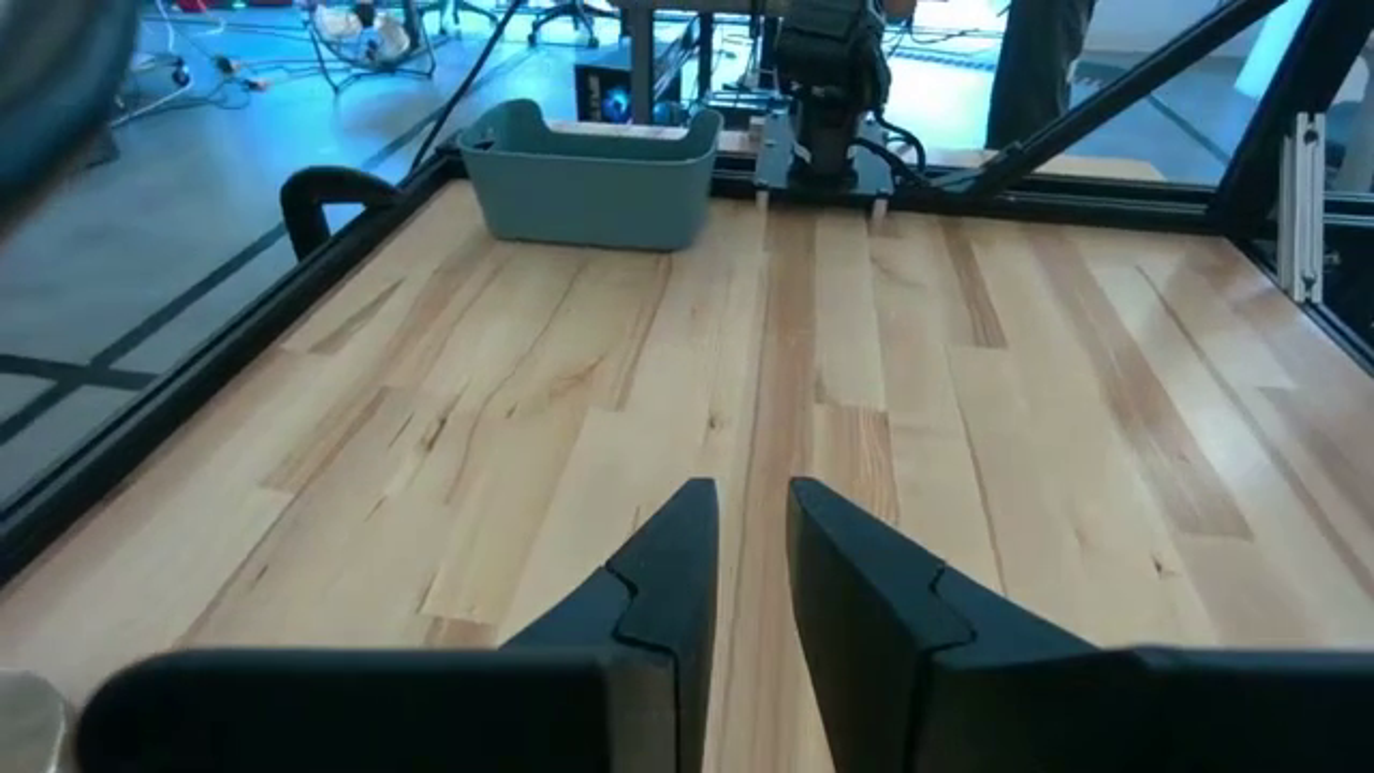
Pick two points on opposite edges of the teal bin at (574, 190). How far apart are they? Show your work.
True size: about 19.7 cm
Edges: (467, 166), (709, 183)
Size in the image = sqrt((709 - 467)^2 + (183 - 166)^2) = 243 px
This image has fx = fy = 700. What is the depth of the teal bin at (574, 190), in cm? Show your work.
Depth = focal length * true size / size in the image = 700 * 19.7 / 243 = 56.7 cm
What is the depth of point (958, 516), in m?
0.361
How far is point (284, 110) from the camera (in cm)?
378.4
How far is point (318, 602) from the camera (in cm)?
31.5
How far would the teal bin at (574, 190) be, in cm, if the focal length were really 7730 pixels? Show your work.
Depth = focal length * true size / size in the image = 7730 * 19.7 / 243 = 626.7 cm
